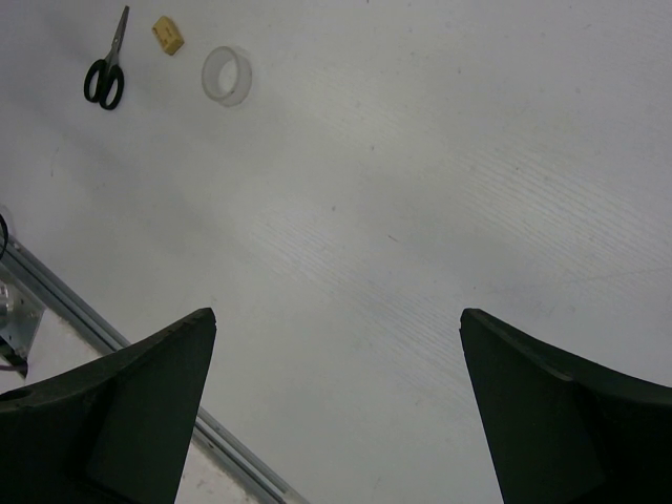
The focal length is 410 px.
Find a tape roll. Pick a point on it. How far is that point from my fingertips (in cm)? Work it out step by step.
Where the fingertips would meet: pixel (335, 319), depth ≈ 14.9 cm
Tape roll: pixel (227, 95), depth ≈ 40.6 cm
Ahead = object depth - fingertip depth = 40.6 - 14.9 = 25.7 cm
Right of the fingertips ≈ -11.0 cm
Down from the fingertips ≈ -18.1 cm
Distance = √(ahead² + right² + down²) = √(25.7² + (-11.0)² + (-18.1)²) = 33.3 cm
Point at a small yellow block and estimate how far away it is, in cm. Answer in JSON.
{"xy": [166, 32], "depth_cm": 43.2}
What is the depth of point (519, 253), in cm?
32.6
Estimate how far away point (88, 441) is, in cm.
7.5
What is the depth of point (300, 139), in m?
0.392
